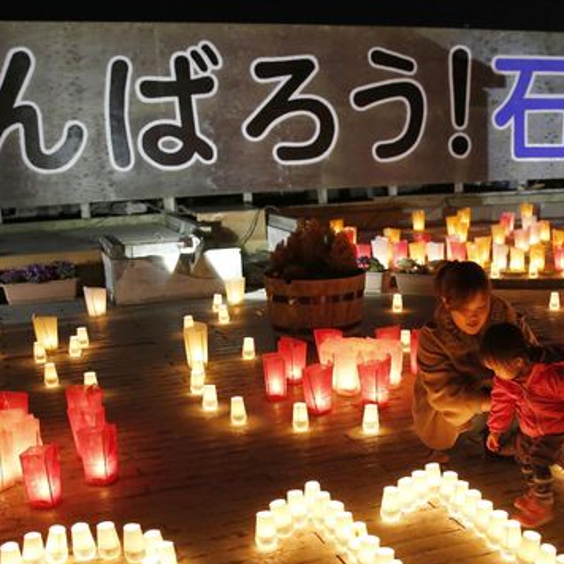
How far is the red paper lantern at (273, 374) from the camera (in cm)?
552.7
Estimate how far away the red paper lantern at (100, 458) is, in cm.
428.5
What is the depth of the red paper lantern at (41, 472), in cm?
400.8
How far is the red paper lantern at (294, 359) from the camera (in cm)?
570.7
